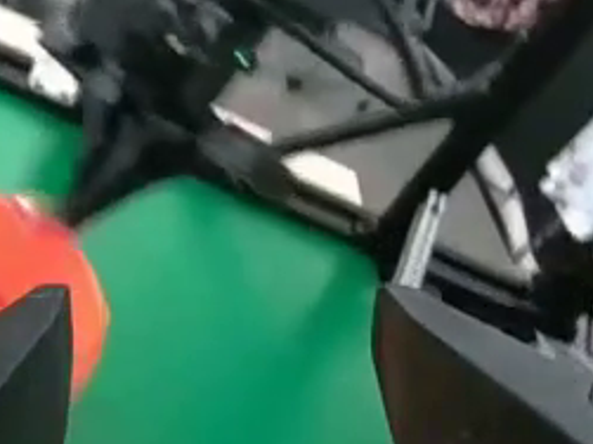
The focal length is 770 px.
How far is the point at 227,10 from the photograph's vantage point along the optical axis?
1.359ft

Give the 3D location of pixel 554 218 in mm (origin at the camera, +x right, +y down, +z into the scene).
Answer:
(1057, -20, 3457)

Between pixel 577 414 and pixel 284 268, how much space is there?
2.430 ft

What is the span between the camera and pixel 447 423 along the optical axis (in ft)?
0.29

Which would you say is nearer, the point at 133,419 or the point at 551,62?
the point at 133,419

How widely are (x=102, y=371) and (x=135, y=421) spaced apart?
4.7 centimetres

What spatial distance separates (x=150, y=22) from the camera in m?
0.38

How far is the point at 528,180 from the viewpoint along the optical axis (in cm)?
373.3

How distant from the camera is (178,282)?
70.1 cm

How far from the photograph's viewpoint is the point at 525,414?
2.98 inches

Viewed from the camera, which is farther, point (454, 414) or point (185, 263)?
point (185, 263)

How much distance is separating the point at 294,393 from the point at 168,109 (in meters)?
0.34

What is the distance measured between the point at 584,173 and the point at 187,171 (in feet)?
10.70

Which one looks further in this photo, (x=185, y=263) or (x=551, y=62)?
(x=551, y=62)

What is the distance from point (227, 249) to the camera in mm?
780

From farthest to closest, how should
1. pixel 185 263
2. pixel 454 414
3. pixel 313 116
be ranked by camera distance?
pixel 313 116, pixel 185 263, pixel 454 414

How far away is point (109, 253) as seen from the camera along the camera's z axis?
26.74 inches

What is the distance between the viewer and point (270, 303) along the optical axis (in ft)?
2.48

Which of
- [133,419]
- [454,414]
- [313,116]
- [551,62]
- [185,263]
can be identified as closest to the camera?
[454,414]

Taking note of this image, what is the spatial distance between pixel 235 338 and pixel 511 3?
4.11 m

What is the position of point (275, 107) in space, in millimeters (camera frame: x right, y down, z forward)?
(-98, -464, 3109)

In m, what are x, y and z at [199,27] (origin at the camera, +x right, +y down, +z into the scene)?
(-0.053, -0.105, 0.408)

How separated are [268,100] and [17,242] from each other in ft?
8.80
